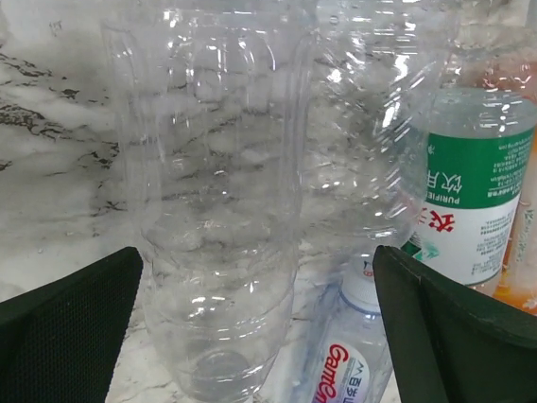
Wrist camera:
Query: If the green-labelled bottle @ (476, 192) had been mistakenly moved to exactly where the purple-labelled bottle @ (344, 373) is, which way would it need to go back in the image, left or right?
Result: right
Query: Sweeping the purple-labelled bottle @ (344, 373) closer to the green-labelled bottle @ (476, 192): fingers go on which side of the purple-labelled bottle @ (344, 373), right or left, in the camera view?
Result: left
